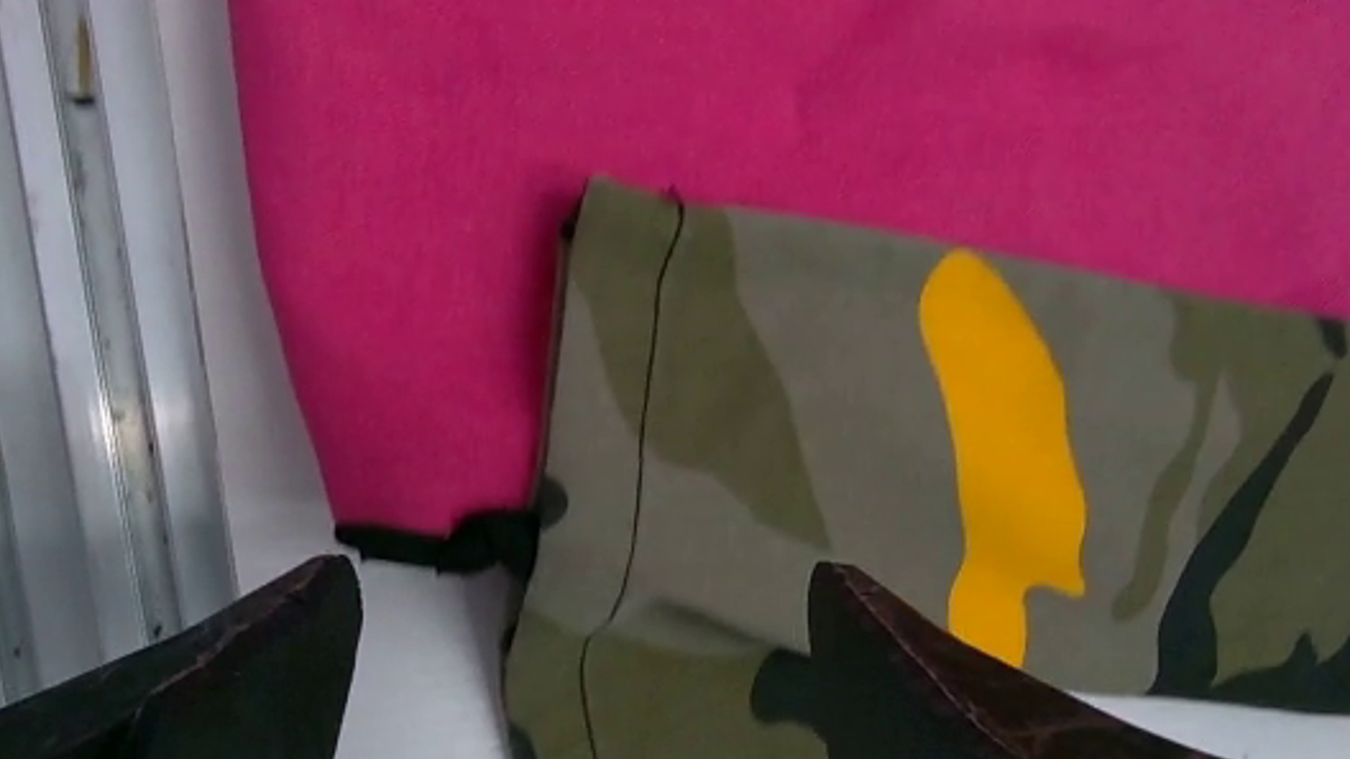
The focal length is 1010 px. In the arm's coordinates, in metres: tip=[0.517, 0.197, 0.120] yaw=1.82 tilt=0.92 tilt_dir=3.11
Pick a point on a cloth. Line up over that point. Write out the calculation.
Cloth: at (1103, 60)
Going straight down, the gripper lands at: (487, 549)
Offset right in the picture ≈ 0.169 m
Offset up in the picture ≈ 0.126 m
Picture right, in the arm's axes = (cos(yaw), sin(yaw)) = (cos(1.82), sin(1.82)) = (-0.247, 0.969)
Picture up, in the arm's axes = (-sin(yaw), cos(yaw)) = (-0.969, -0.247)
Move = offset right * picture right + offset up * picture up = 0.169 * (-0.247, 0.969) + 0.126 * (-0.969, -0.247) = (-0.164, 0.133) m
Goal = tip + move = (0.517, 0.197) + (-0.164, 0.133) = (0.353, 0.330) m
Distance to move = sqrt((-0.164)^2 + 0.133^2) = 0.211 m
Lined up to begin with (within 0.02 m)? 0.211 >= 0.02, so no
